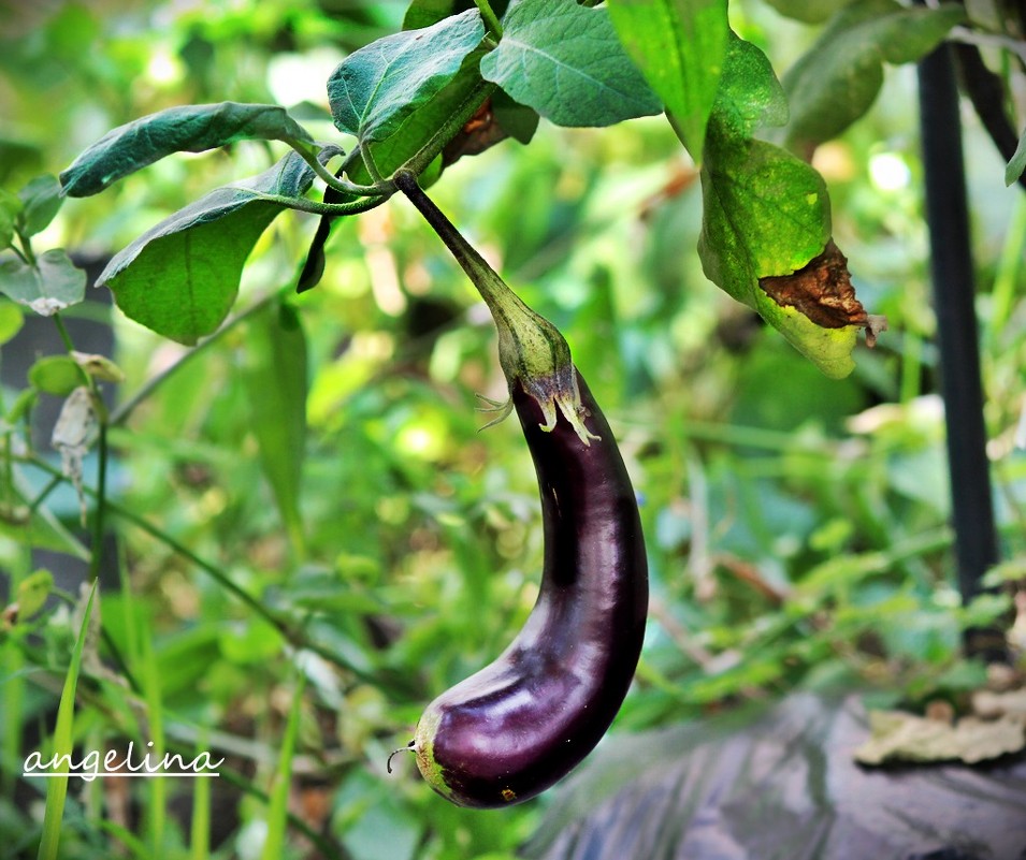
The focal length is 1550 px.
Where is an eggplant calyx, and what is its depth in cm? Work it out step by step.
Pixel: (515, 326)
Edges: (405, 170), (590, 442)
Size in pixels = sqrt((590 - 405)^2 + (442 - 170)^2) = 329 px
Physical size ≈ 9.6 cm
Distance = focal length * physical size / size in pixels = 1550 * 9.6 / 329 = 45.2 cm
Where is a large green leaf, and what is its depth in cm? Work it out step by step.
Pixel: (772, 221)
Edges: (731, 44), (831, 376)
Size in pixels = sqrt((831 - 731)^2 + (376 - 44)^2) = 347 px
Physical size ≈ 10.1 cm
Distance = focal length * physical size / size in pixels = 1550 * 10.1 / 347 = 45.1 cm
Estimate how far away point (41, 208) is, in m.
0.517
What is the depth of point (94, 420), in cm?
58.1
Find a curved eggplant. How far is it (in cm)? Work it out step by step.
Pixel: (578, 579)
Edges: (415, 179), (535, 793)
Size in pixels = sqrt((535 - 415)^2 + (793 - 179)^2) = 626 px
Physical size ≈ 18.3 cm
Distance = focal length * physical size / size in pixels = 1550 * 18.3 / 626 = 45.3 cm
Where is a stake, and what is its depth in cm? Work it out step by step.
Pixel: (957, 336)
Edges: (936, 53), (983, 658)
Size in pixels = sqrt((983 - 936)^2 + (658 - 53)^2) = 607 px
Physical size ≈ 27.9 cm
Distance = focal length * physical size / size in pixels = 1550 * 27.9 / 607 = 71.2 cm
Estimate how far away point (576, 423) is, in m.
0.448
